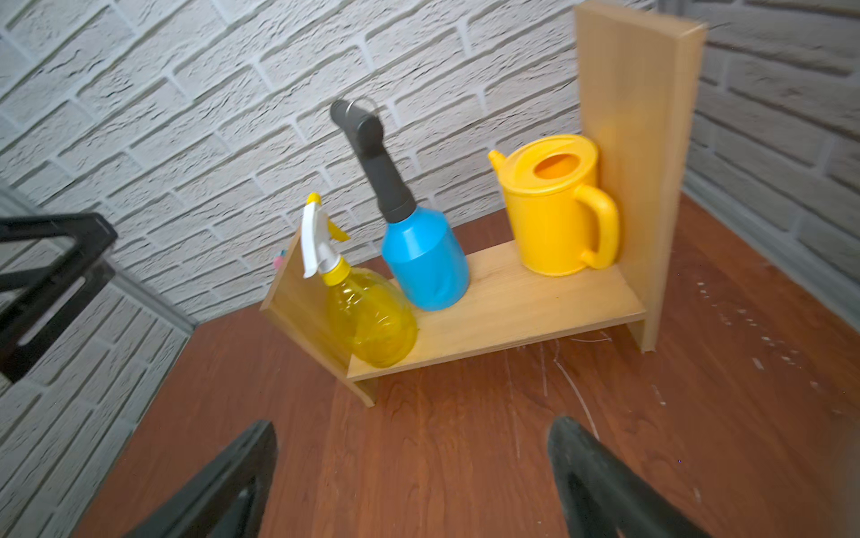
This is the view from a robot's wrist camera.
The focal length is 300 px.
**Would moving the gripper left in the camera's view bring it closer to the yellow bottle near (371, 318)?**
Yes.

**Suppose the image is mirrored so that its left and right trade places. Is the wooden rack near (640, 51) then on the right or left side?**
Left.

